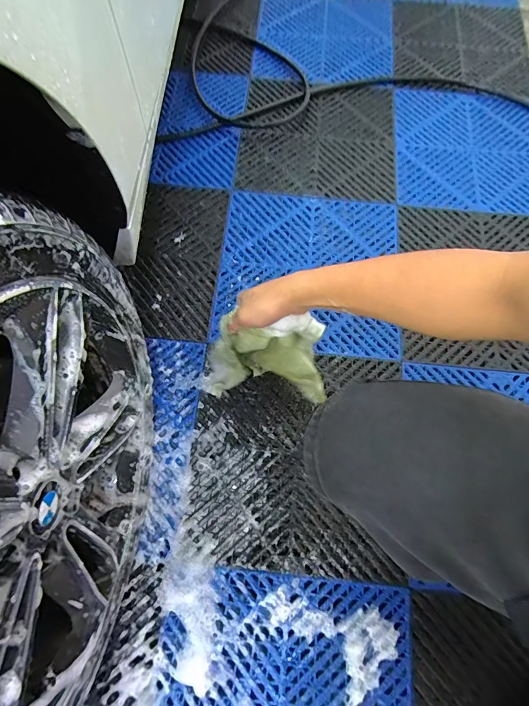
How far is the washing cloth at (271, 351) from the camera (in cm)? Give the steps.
Opposite edges: (202, 383), (323, 383)
Real size ≈ 20.0 cm
Size in the image = 323 − 202 = 121 px
Focal length ≈ 370 px
Distance = focal length × real size / size in the image = 370 × 20.0 / 121 = 61.2 cm
